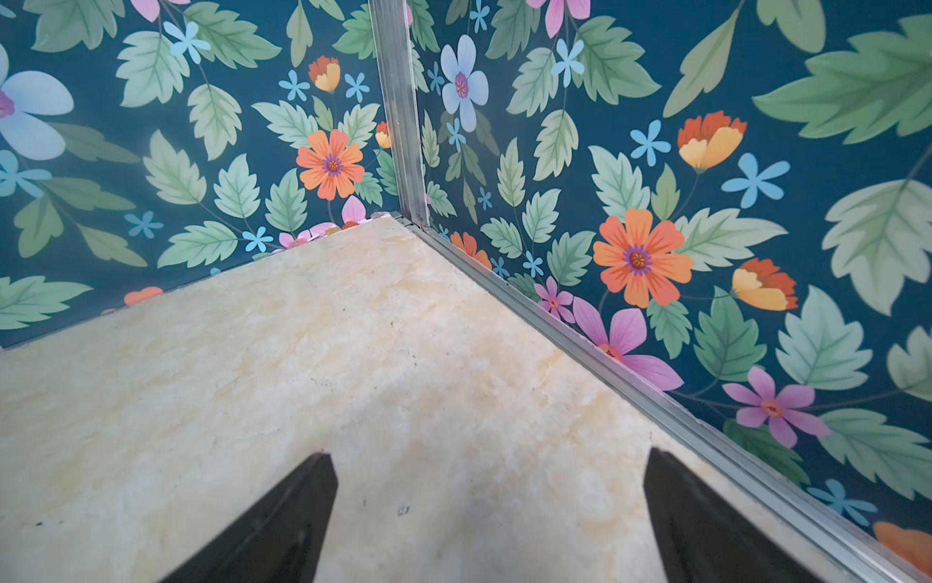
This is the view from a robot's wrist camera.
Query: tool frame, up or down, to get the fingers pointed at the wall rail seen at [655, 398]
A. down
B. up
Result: A. down
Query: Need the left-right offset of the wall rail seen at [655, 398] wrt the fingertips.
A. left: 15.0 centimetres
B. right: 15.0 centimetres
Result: B. right: 15.0 centimetres
